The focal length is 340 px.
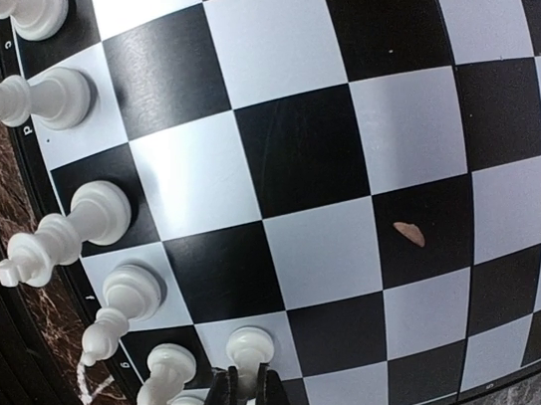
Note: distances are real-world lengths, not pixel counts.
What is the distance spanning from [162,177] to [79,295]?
0.188 ft

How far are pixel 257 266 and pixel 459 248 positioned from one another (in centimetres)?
6.5

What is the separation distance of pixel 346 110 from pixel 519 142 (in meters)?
0.059

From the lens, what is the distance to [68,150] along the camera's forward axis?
92 millimetres

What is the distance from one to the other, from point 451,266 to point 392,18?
77mm

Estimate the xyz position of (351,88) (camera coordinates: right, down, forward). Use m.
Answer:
(0.022, -0.030, 0.085)

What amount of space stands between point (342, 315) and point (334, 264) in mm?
19

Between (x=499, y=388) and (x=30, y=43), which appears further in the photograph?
(x=499, y=388)

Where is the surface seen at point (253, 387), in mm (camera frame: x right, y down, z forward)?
(-4, 55, 92)

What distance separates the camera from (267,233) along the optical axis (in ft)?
0.319

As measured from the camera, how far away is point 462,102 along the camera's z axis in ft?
0.279

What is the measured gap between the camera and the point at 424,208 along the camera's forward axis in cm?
9.4

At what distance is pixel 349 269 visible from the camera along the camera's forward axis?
10.0cm

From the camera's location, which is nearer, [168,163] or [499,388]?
[168,163]

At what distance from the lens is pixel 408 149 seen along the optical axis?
0.090 meters

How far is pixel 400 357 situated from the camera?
0.110m

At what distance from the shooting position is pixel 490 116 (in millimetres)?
86

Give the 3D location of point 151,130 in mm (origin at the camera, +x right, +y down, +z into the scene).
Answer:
(-33, -20, 90)

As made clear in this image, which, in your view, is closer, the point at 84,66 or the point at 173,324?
the point at 84,66

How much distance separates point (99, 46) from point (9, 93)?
0.034 m

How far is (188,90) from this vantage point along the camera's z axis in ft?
0.284
